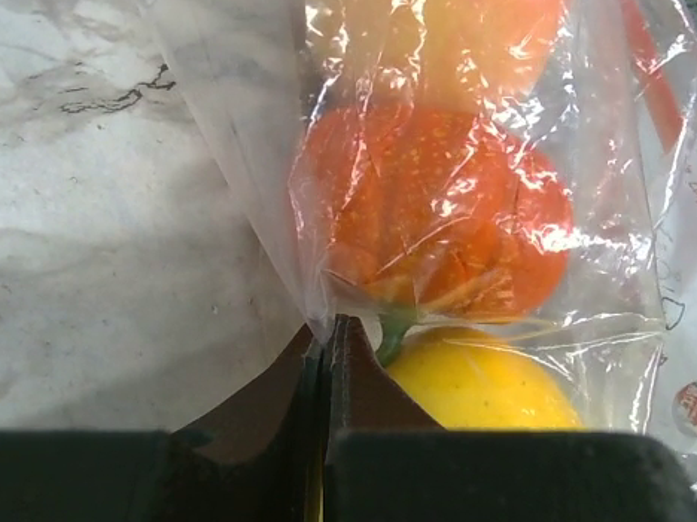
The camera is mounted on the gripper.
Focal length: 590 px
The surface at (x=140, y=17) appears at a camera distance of 6.1 inches.
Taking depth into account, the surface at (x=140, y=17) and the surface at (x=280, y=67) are 1.6 inches apart.
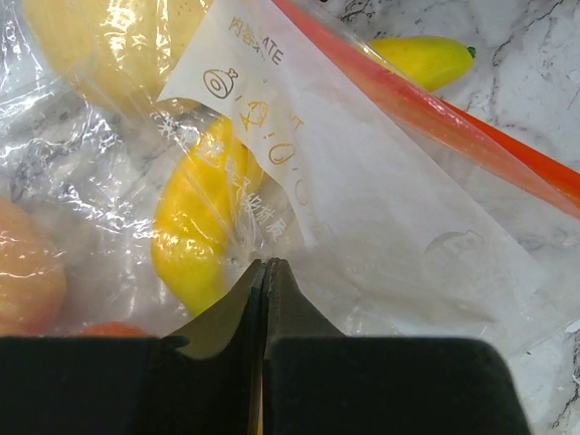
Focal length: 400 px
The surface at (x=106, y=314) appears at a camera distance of 6.9 inches.
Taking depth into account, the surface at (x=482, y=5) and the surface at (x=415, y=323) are 6.3 inches apart.
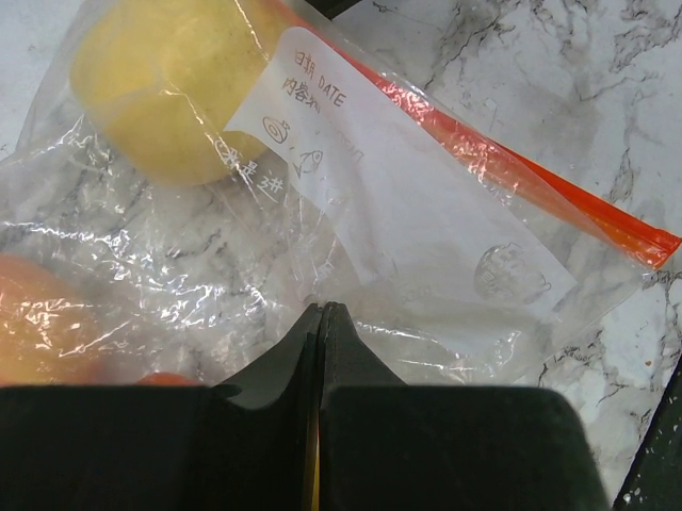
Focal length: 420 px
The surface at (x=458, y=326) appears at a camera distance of 6.5 inches.
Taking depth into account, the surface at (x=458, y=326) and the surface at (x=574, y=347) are 3.6 inches apart.
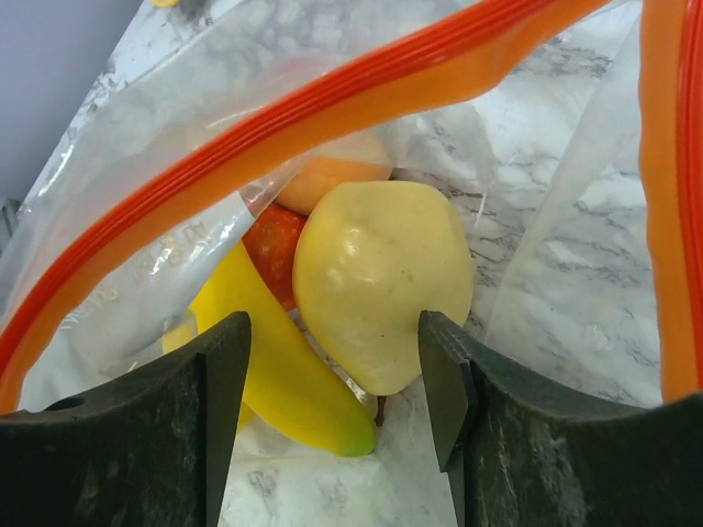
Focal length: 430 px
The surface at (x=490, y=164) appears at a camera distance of 8.4 inches.
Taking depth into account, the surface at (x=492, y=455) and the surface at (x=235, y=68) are 14.6 inches apart.
